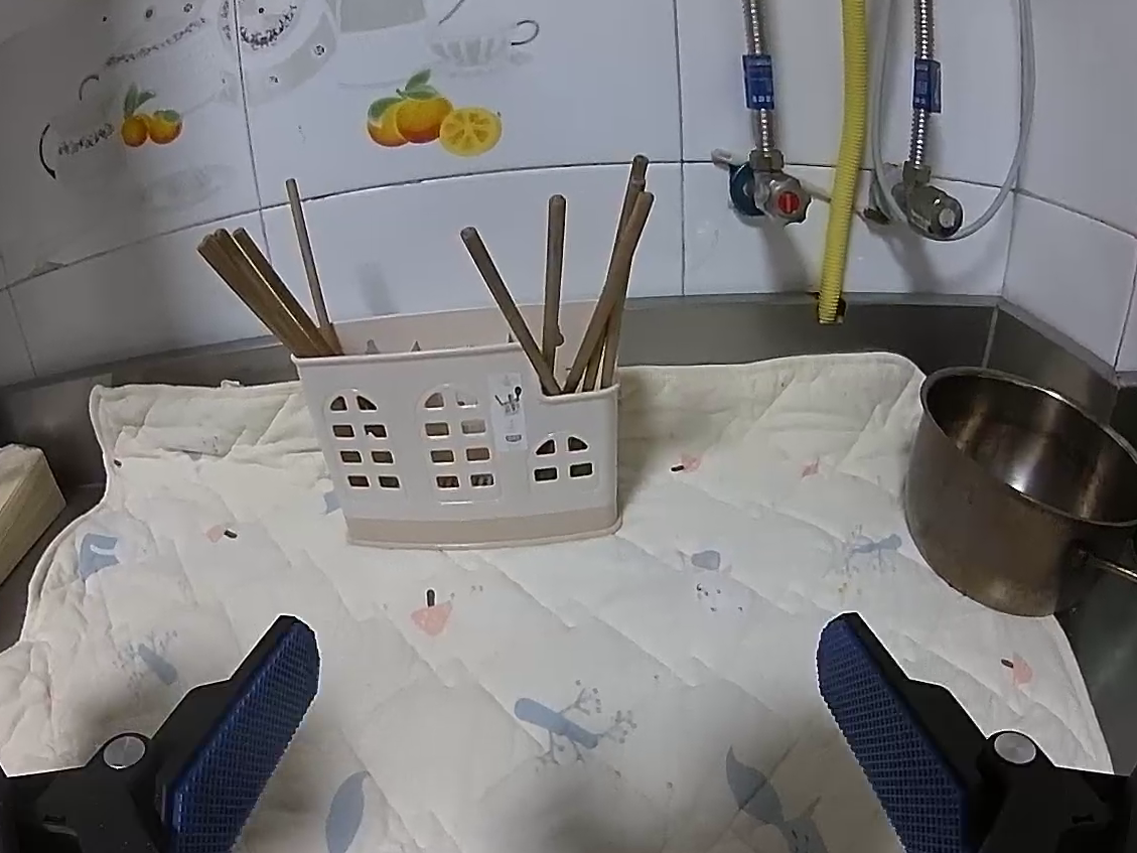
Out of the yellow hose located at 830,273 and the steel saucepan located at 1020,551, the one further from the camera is the yellow hose.
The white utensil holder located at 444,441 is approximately 19 centimetres in width.
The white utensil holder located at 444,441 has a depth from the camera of 37 centimetres.
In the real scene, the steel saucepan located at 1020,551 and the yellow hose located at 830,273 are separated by 27 centimetres, point to point.
